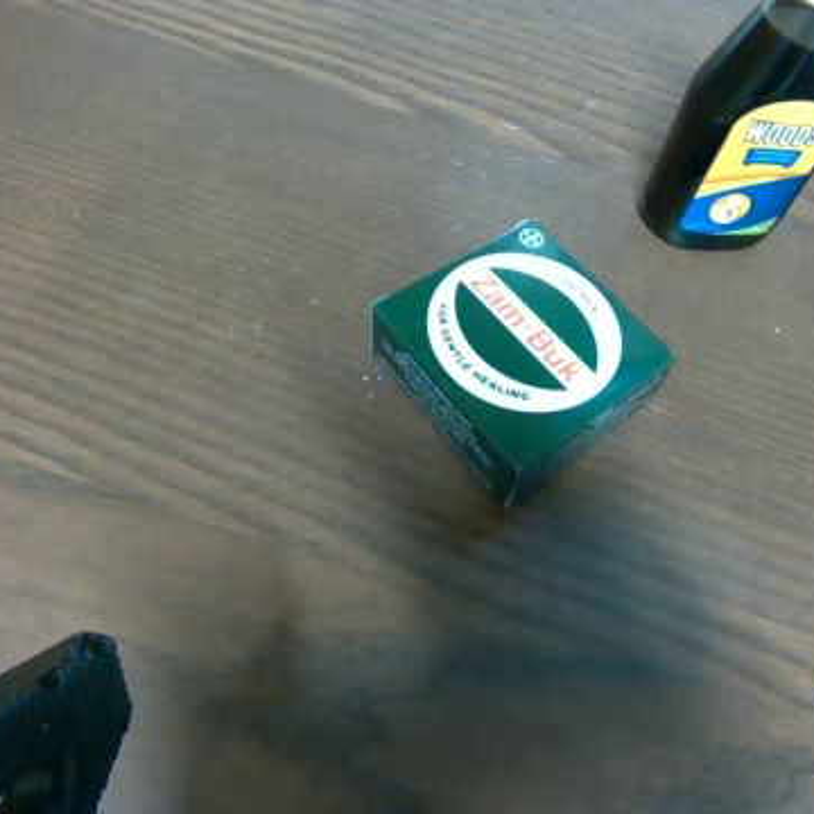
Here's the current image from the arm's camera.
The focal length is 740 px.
Pushing the small dark bottle at (756, 136) from its right side in the image, would it travel toward the edge or the middle of the photo?

the middle

If the gripper must move toward the small dark bottle at (756, 136), should it shift right or left in this view?

right

